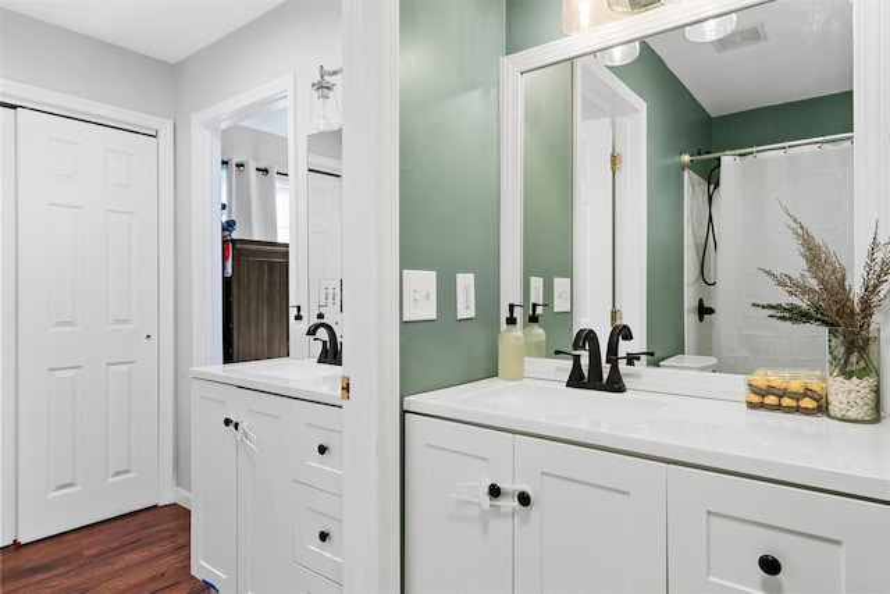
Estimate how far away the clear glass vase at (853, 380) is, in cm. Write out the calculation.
Opposite edges: (871, 326), (873, 423)
Actual span ≈ 18.9 cm
Span in pixels = √((873 - 871)² + (423 - 326)²) = 97 px
Focal length ≈ 550 px
Depth = focal length × actual span / span in pixels = 550 × 18.9 / 97 = 107.2 cm
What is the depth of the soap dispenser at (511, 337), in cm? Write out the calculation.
Opposite edges: (511, 302), (511, 381)
Actual span ≈ 22.4 cm
Span in pixels = 381 - 302 = 79 px
Depth = focal length × actual span / span in pixels = 550 × 22.4 / 79 = 155.9 cm
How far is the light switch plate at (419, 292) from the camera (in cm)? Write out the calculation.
Opposite edges: (418, 270), (418, 321)
Actual span ≈ 12.6 cm
Span in pixels = 321 - 270 = 51 px
Depth = focal length × actual span / span in pixels = 550 × 12.6 / 51 = 135.9 cm
